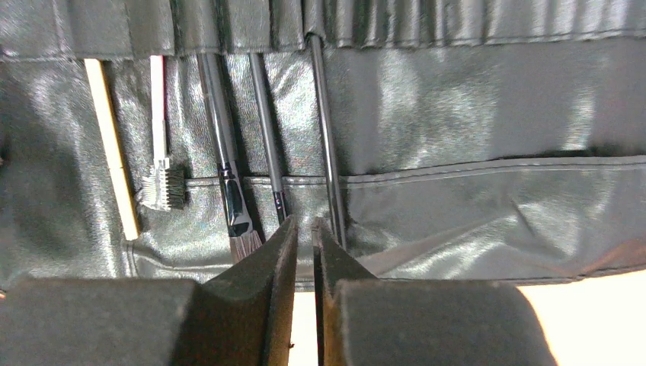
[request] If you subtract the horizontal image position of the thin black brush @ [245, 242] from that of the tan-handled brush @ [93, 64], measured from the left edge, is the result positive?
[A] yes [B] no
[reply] [B] no
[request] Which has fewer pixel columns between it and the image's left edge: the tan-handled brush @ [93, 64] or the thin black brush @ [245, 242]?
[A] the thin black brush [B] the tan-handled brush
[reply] [B] the tan-handled brush
